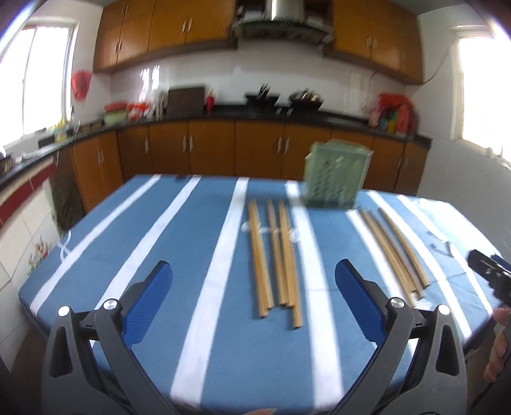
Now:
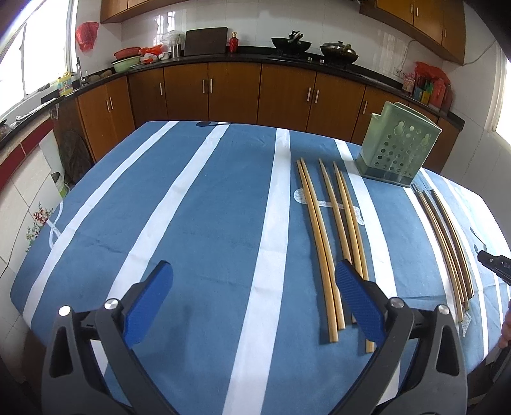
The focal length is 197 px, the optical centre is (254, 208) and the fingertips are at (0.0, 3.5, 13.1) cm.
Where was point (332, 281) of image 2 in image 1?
[263, 277]
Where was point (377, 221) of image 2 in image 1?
[312, 238]
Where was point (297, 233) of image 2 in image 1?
[241, 249]
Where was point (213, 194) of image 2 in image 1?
[184, 228]
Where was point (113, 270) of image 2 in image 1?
[108, 279]
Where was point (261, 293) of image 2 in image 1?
[211, 285]
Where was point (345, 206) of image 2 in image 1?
[282, 230]
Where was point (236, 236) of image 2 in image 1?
[197, 253]
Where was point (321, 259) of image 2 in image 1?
[256, 265]
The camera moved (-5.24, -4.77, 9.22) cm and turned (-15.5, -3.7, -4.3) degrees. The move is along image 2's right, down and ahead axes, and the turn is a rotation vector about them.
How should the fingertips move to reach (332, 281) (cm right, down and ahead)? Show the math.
Match in image 1: (263, 277)
Lens distortion: too large to triangulate
Depth ≈ 17.2 cm
Right of the camera ≈ 7.6 cm
Down from the camera ≈ 7.1 cm
From the fingertips = (right, down, depth) − fingertips = (7.6, 7.1, 17.2) − (0.0, 3.5, 13.1) = (7.6, 3.6, 4.1) cm
Would closing now pinch that exact spot? no
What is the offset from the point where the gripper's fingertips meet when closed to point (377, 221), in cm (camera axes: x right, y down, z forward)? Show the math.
Match in image 1: (312, 238)
Lens distortion: too large to triangulate
Depth ≈ 24.0 cm
Right of the camera ≈ 17.4 cm
Down from the camera ≈ 1.9 cm
From the fingertips = (right, down, depth) − fingertips = (17.4, 1.9, 24.0) − (0.0, 3.5, 13.1) = (17.4, -1.6, 10.9) cm
Would closing now pinch that exact spot? no
